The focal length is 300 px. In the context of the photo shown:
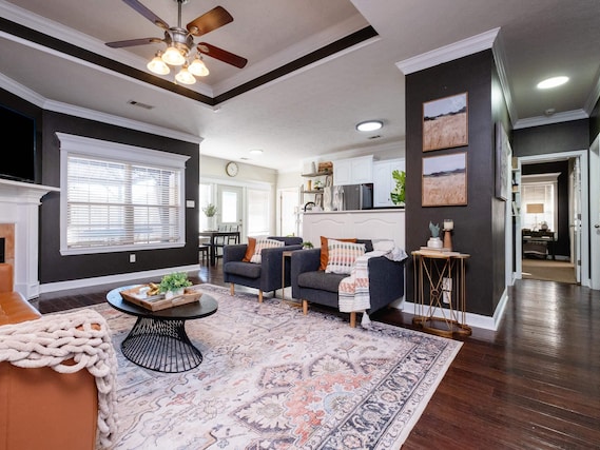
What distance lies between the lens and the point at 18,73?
3133mm

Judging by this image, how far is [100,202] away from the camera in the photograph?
452cm

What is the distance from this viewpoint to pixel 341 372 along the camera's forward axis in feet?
6.36

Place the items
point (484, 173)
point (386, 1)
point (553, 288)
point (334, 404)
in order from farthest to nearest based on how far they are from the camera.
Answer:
point (553, 288)
point (484, 173)
point (386, 1)
point (334, 404)

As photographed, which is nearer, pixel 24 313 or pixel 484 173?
pixel 24 313

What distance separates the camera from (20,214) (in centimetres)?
348

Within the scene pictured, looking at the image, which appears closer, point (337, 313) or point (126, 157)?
point (337, 313)

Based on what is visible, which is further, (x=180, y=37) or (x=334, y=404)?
(x=180, y=37)

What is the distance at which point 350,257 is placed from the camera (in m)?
3.17

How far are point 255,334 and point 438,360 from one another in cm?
139

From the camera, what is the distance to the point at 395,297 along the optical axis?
3.14 metres

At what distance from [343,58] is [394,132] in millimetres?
2964

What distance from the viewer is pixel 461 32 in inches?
104

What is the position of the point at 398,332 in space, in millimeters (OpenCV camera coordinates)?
(839, 929, 2641)

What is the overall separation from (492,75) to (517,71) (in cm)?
92

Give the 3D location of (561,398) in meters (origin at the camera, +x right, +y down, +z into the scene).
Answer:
(1.42, 0.95, 1.71)

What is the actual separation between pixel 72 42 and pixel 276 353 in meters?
3.55

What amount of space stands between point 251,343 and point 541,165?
31.5ft

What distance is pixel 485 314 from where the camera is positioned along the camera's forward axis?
279 cm

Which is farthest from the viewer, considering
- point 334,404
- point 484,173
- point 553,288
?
point 553,288

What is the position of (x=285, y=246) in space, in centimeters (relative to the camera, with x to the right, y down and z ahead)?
(-21, 28, 404)

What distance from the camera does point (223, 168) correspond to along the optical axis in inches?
304

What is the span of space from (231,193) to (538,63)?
21.3 feet
